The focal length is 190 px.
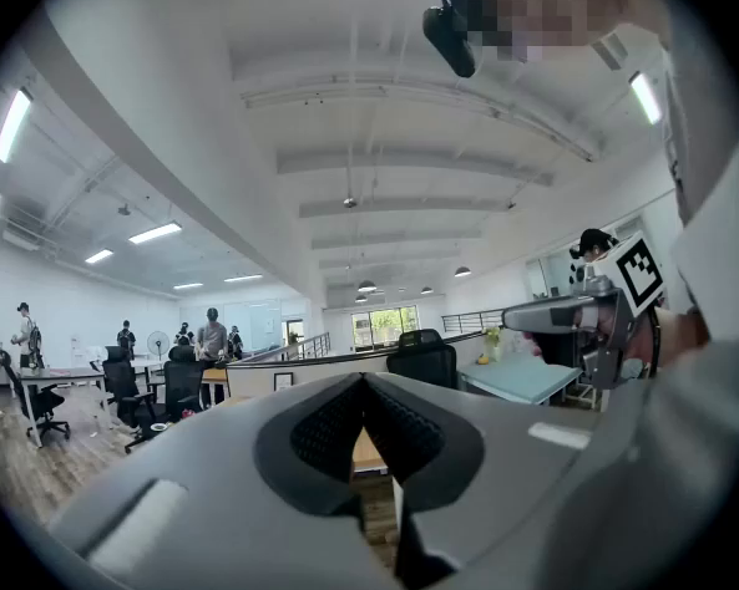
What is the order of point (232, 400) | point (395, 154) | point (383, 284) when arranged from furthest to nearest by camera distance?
point (383, 284) → point (395, 154) → point (232, 400)

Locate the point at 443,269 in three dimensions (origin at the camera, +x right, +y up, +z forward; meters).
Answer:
(2.852, 0.976, 6.971)

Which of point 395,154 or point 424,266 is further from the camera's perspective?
point 424,266

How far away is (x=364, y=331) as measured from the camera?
606.6 centimetres

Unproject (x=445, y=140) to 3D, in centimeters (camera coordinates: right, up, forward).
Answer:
(122.8, 245.6, 233.4)

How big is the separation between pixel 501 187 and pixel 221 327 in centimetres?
669.8

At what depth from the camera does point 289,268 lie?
3.164m

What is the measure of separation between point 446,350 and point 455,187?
4.006 meters

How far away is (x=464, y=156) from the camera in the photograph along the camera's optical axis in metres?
2.715

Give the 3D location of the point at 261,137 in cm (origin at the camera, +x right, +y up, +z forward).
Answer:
(-135.7, 196.6, 170.3)

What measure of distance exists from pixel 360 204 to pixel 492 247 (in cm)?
468.1

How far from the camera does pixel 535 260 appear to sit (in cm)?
482.6

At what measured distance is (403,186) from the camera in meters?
3.581

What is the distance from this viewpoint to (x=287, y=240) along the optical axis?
3.050 meters

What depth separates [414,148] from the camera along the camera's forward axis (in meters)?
2.494

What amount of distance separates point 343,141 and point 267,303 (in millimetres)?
5091

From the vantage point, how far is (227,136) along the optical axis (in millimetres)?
1067

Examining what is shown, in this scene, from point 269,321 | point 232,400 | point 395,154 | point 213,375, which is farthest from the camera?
point 269,321

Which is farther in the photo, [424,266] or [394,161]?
[424,266]

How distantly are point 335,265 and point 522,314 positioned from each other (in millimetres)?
6154

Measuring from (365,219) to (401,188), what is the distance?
1269 millimetres

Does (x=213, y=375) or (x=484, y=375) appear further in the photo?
(x=213, y=375)

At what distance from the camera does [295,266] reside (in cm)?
363.2
